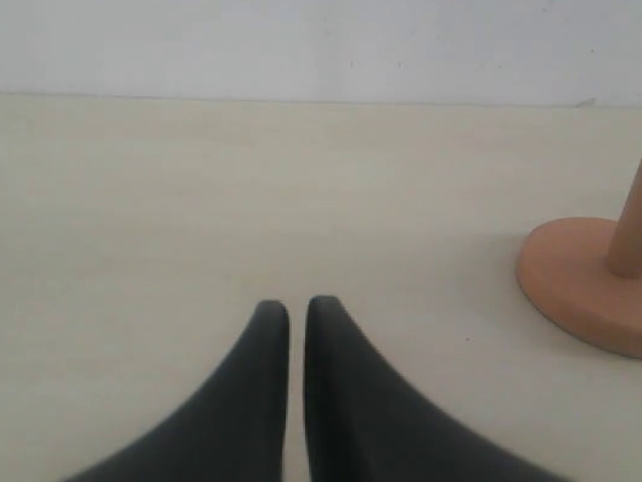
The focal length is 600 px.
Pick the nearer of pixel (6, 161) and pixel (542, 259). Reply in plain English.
Looking at pixel (6, 161) and pixel (542, 259), the camera sits closer to pixel (542, 259).
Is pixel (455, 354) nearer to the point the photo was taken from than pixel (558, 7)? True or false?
true
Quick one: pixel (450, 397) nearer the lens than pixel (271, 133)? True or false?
true
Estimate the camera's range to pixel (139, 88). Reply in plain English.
Pixel (139, 88) is at a depth of 64.5 centimeters.
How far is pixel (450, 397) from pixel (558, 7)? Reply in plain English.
Between pixel (450, 397) and pixel (558, 7), the distance is 45.5 centimeters.
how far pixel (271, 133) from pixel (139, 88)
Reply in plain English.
Between pixel (271, 133) and pixel (139, 88), the distance is 16.9 centimeters.
